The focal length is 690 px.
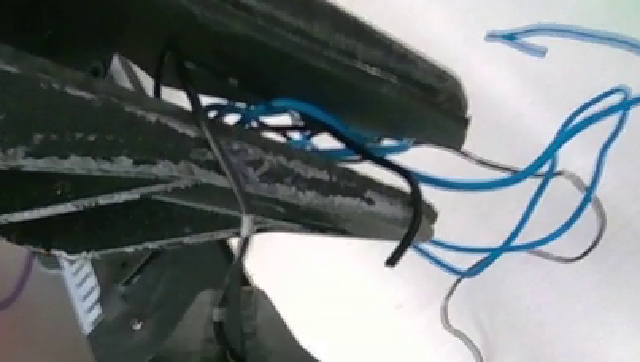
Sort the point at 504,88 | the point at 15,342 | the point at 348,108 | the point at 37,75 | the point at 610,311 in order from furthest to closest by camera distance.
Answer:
the point at 15,342 → the point at 504,88 → the point at 610,311 → the point at 348,108 → the point at 37,75

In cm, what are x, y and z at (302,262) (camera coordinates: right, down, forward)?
(-1.1, 4.5, 37.3)

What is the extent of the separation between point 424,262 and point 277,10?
24.9 centimetres

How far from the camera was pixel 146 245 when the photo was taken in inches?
5.09

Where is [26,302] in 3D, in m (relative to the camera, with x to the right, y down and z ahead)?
(-0.228, 0.094, 0.502)

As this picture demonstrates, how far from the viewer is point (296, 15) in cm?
10.0

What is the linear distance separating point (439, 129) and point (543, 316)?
210mm

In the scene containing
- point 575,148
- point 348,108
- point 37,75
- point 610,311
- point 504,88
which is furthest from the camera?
point 504,88

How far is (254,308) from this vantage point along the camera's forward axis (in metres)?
0.126

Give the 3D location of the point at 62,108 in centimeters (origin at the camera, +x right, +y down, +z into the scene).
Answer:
(-3.4, -1.0, 8.8)

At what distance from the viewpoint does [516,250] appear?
1.017 ft

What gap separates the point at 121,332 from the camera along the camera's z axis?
0.434m

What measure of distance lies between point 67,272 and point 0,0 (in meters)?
0.405

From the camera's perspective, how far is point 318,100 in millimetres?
113

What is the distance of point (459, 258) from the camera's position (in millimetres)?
326

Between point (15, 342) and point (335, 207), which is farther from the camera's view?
point (15, 342)

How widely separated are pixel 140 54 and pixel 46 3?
0.018 meters

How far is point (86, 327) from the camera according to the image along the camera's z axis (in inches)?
17.93

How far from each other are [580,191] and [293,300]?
0.502 feet

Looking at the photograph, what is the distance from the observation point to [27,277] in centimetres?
50.8

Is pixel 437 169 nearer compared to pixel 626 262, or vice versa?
pixel 626 262

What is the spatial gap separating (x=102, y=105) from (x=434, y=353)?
0.259m

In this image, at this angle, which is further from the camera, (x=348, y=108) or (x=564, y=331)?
(x=564, y=331)
